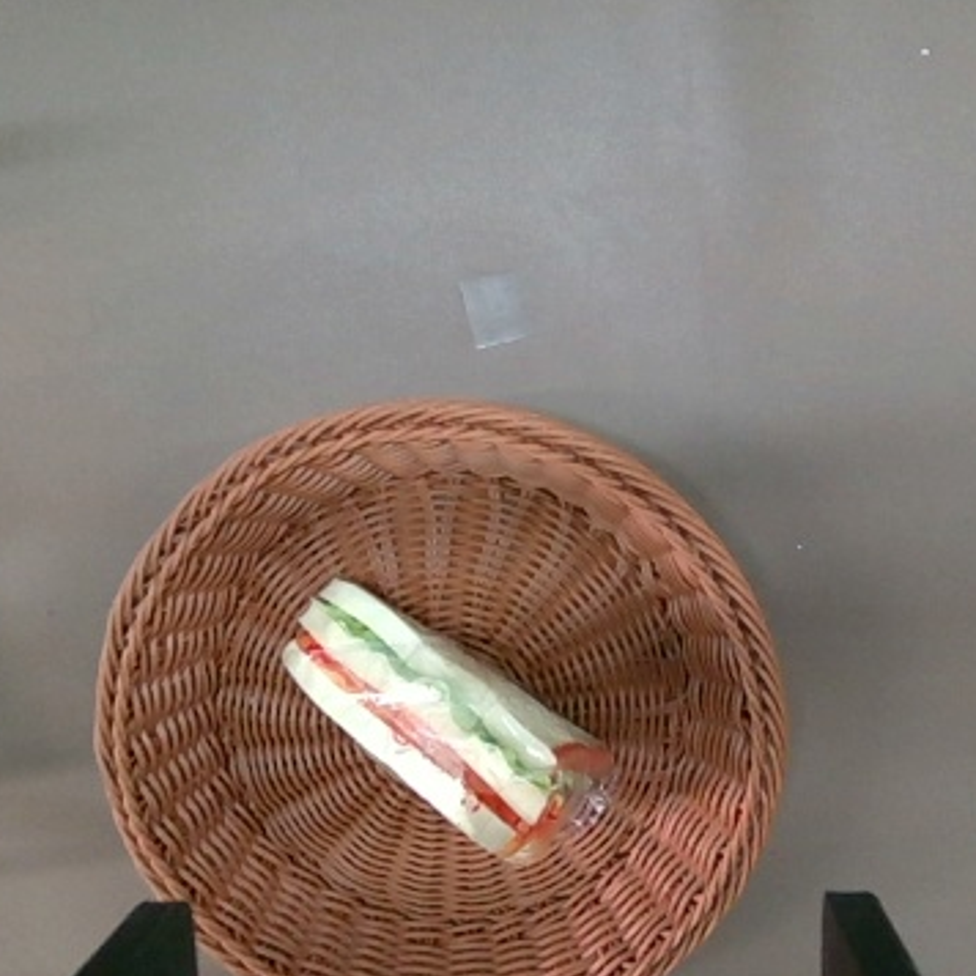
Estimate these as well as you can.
> How far should I advance the hand so its fingertips are level with the reddish-brown wicker basket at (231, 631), in centimetres? A rough figure will do. Just the number.
32
> Tell the distance of the fingers tips to the sandwich. (Unit: centimetres) A rough figure will do. Just the number.
25
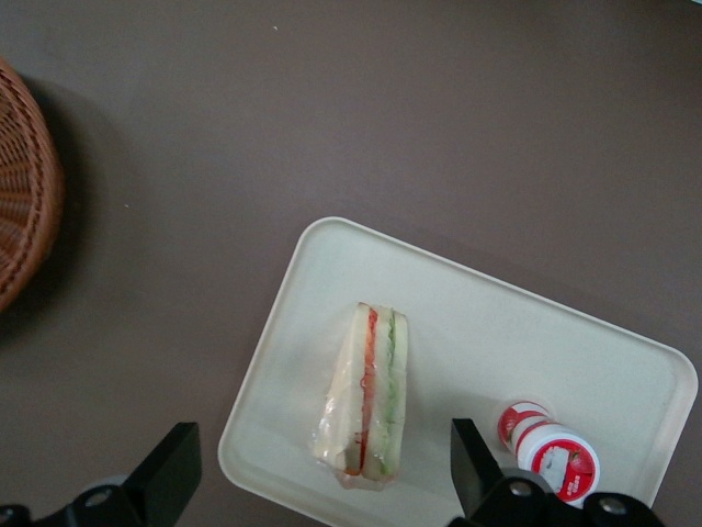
> How far should I advance the hand so its fingertips are level with the tray at (494, 340), in centimetres? A rough figure will do. Just the number.
22
> Tell the distance of the fingers tips to the sandwich at (369, 400). (Unit: centimetres) A rough figure will do. Just the number.
17
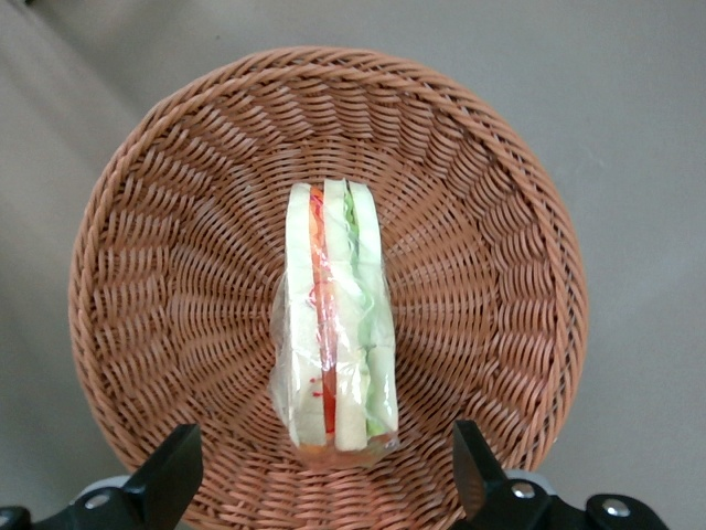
> How far should I advance the hand so its fingertips are level with the sandwich at (333, 320), in centimetres? A rough figure will do. Just the number.
3
